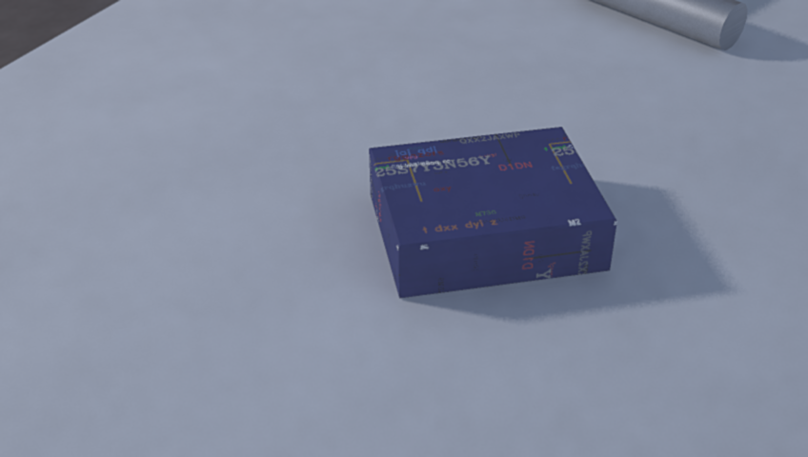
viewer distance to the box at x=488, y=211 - 0.407 meters.
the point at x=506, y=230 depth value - 0.398 meters.
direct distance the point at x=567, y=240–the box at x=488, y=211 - 0.033 meters.
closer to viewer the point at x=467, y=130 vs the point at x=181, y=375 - The point at x=181, y=375.
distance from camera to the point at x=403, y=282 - 0.402 meters.
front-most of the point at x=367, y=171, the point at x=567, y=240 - The point at x=567, y=240.
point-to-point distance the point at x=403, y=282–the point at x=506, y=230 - 0.044 meters.
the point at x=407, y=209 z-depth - 0.409 meters.
